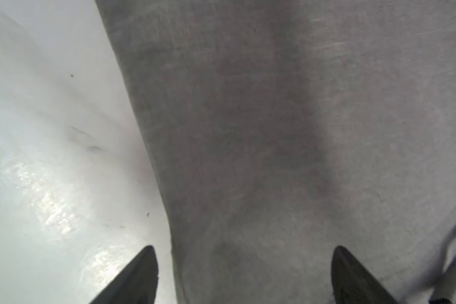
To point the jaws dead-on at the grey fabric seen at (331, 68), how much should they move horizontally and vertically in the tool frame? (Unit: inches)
right: 1.8 inches; up: 2.3 inches
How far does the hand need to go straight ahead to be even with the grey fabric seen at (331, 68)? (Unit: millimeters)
about 67 millimeters
